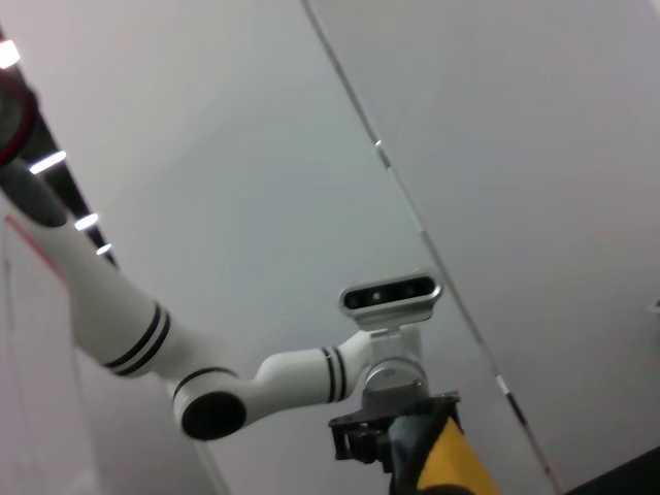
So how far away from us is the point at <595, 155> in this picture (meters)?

Approximately 0.840 meters

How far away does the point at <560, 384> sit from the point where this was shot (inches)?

Approximately 32.8 inches

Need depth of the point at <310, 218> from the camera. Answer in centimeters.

Approximately 82.7 centimeters

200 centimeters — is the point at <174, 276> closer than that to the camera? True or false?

True

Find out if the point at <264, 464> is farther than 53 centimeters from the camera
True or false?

True

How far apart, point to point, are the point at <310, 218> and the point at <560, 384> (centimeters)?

Approximately 39.7 centimeters

